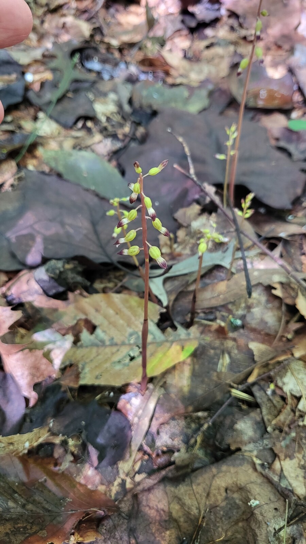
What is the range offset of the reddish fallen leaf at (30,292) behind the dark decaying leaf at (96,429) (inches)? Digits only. 1.4
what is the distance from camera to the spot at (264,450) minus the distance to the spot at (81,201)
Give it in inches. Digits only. -3.0
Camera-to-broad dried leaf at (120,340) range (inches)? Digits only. 6.8
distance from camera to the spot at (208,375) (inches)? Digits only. 6.5
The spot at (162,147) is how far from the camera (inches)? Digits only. 10.0
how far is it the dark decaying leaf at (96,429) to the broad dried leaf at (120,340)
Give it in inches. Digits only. 1.6
